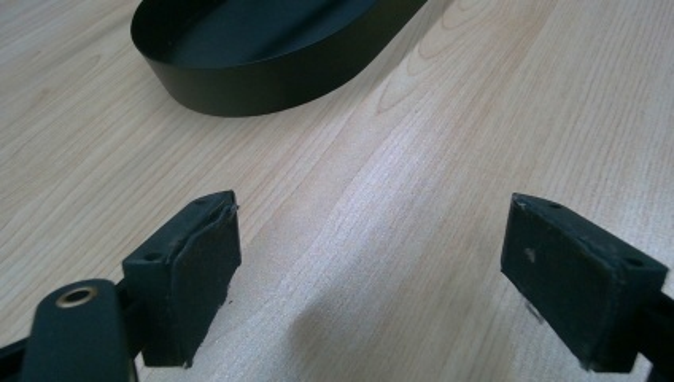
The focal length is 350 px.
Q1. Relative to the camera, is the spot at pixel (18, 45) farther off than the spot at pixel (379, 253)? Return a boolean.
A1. True

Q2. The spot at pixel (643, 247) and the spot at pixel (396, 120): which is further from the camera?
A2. The spot at pixel (396, 120).

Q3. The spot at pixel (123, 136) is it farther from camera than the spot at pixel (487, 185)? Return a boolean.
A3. True

